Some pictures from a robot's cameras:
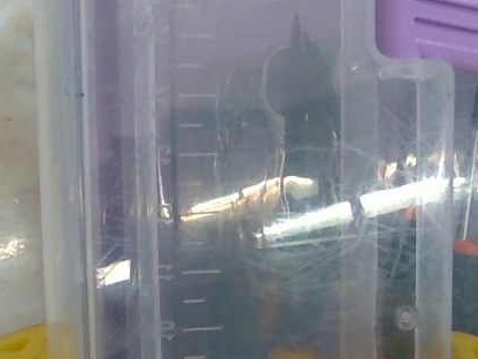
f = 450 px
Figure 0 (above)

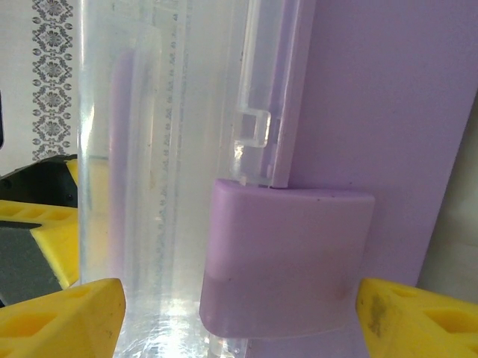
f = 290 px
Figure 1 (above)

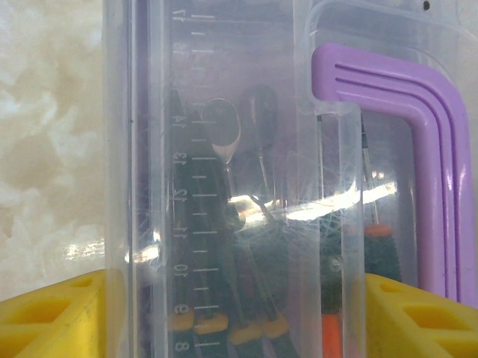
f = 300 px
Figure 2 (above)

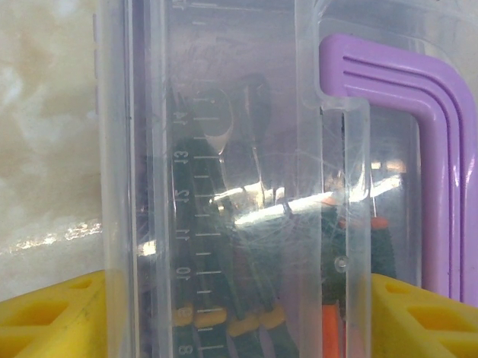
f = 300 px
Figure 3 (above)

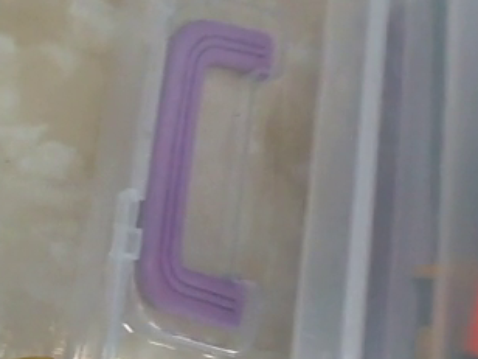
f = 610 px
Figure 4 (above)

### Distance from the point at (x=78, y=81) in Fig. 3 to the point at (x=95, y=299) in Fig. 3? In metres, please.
approx 0.150 m

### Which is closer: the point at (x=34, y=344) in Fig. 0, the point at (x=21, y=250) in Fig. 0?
The point at (x=34, y=344) in Fig. 0.

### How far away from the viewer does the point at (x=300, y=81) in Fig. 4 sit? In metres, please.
Roughly 0.305 m from the viewpoint.

